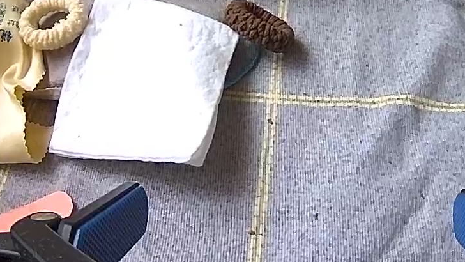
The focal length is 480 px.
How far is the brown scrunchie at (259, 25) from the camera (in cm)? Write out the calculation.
Actual span ≈ 4.6 cm
Edge pixels: (227, 6), (290, 45)
Span in pixels = √((290 − 227)² + (45 − 6)²) = 74 px
Distance = focal length × actual span ÷ span in pixels = 480 × 4.6 ÷ 74 = 29.8 cm
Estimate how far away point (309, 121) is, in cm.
27.6
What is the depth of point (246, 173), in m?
0.252
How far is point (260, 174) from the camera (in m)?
0.253
